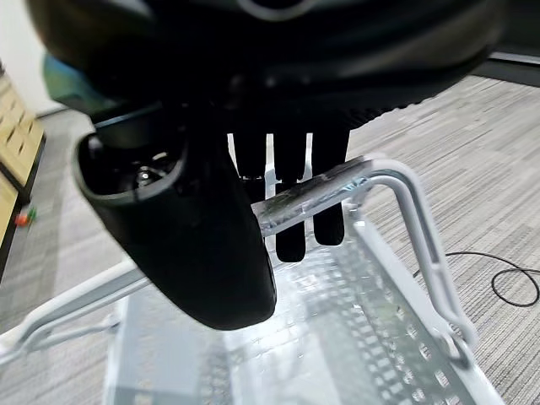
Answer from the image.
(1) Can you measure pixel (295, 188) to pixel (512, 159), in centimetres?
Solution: approximately 152.3 centimetres
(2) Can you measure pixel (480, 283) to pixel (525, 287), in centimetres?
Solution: approximately 11.1 centimetres
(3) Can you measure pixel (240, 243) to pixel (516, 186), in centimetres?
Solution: approximately 137.0 centimetres
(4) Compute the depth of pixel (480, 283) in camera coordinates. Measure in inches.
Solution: approximately 28.6 inches
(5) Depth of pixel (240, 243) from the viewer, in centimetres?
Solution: approximately 6.7 centimetres
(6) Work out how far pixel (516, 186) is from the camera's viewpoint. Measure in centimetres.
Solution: approximately 100.5 centimetres
